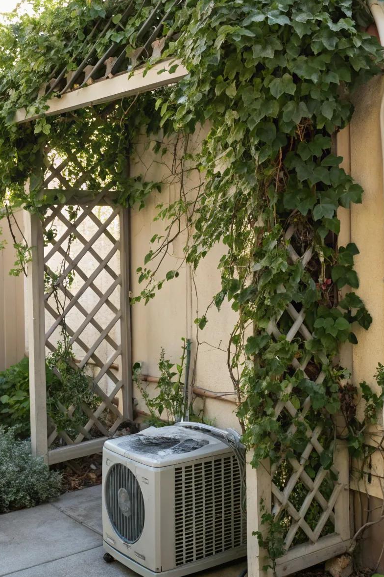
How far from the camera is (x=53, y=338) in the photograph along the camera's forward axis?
19.3 feet

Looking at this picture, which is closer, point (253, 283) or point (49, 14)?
point (253, 283)

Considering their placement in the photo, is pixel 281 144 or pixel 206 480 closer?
pixel 281 144

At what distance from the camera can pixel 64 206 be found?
4625 millimetres

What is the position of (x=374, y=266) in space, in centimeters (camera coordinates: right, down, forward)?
(81, -10, 296)

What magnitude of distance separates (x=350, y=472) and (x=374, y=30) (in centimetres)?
200

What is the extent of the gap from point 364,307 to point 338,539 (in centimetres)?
108

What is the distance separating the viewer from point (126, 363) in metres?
4.77

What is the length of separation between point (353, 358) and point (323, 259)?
517 mm

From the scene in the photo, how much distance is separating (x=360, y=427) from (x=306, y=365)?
0.37 metres

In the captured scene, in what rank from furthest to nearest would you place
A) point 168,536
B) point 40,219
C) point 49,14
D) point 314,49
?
point 40,219, point 49,14, point 168,536, point 314,49

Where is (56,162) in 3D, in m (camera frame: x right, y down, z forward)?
(-1.08, -1.00, 5.29)

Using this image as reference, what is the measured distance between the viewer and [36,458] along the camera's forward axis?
431 cm

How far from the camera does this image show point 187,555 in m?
3.13

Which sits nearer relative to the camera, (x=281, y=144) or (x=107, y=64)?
(x=281, y=144)

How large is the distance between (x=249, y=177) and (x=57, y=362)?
2503 millimetres

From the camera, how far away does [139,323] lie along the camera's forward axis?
4.74 m

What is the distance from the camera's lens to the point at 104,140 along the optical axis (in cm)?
447

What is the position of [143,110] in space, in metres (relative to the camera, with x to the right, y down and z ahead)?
(-0.31, -1.15, 4.28)

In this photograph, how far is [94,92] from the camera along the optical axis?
11.2 feet

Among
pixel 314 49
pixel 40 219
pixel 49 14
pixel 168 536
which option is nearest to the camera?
pixel 314 49

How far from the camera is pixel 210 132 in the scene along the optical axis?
289 centimetres

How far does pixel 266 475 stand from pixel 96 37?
2.30 m
